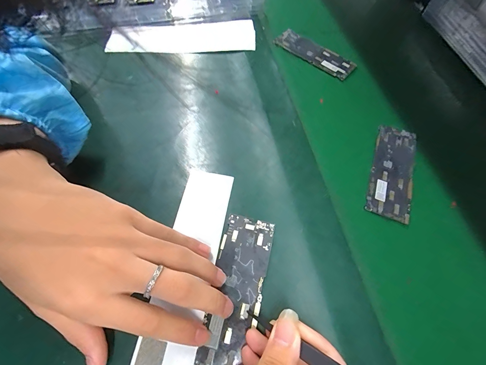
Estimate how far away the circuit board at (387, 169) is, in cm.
27.8
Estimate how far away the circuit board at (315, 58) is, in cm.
38.0
